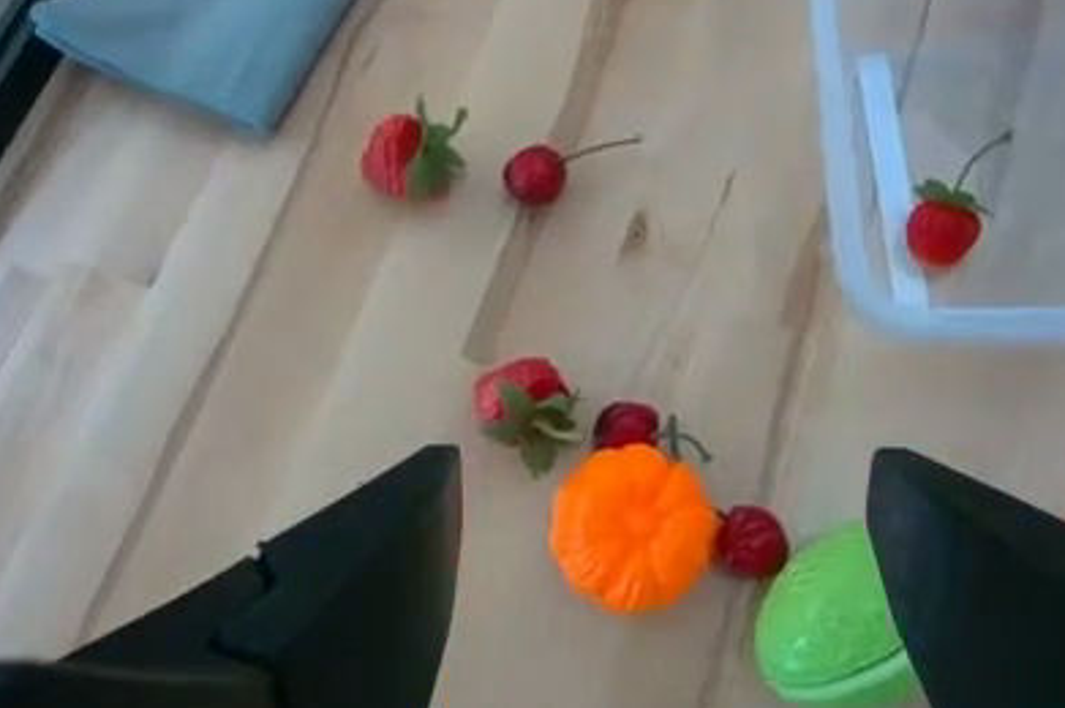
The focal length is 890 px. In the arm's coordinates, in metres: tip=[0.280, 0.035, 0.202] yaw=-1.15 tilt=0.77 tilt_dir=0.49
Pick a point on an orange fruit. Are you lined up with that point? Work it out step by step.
Orange fruit: at (633, 524)
Spot straight below the gripper: (660, 631)
Error right in the image ≈ -0.007 m
Error up in the image ≈ 0.028 m
Image right, in the arm's axes = (cos(yaw), sin(yaw)) = (cos(-1.15), sin(-1.15)) = (0.408, -0.913)
Image up, in the arm's axes = (-sin(yaw), cos(yaw)) = (0.913, 0.408)
Move = error right · image right + error up · image up = -0.007 · (0.408, -0.913) + 0.028 · (0.913, 0.408) = (0.023, 0.018) m
New position = tip + move = (0.280, 0.035) + (0.023, 0.018) = (0.303, 0.053) m
Distance to move = √(0.023² + 0.018²) = 0.029 m
Lined up (within 0.02 m)? 0.029 ≥ 0.02, so no
